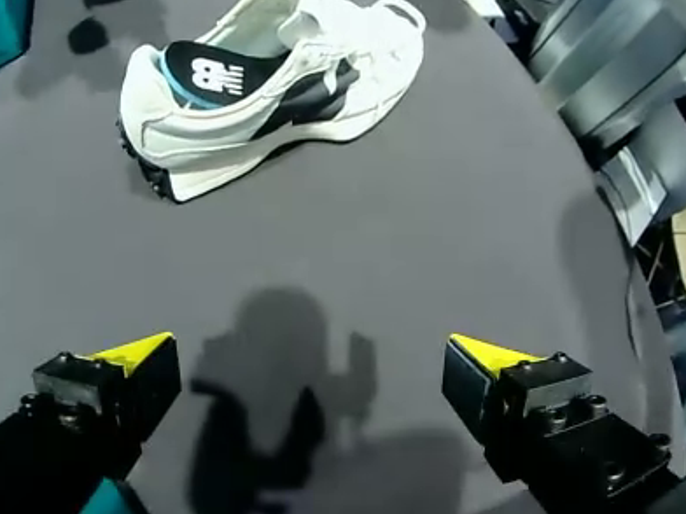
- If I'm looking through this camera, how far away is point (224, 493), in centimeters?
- 23.0 centimeters
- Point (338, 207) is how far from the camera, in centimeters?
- 30.8 centimeters
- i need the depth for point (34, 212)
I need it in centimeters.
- 23.9 centimeters
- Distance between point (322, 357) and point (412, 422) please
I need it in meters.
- 0.092 meters
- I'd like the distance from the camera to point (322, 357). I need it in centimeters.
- 27.6 centimeters
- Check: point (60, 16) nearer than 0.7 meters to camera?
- yes
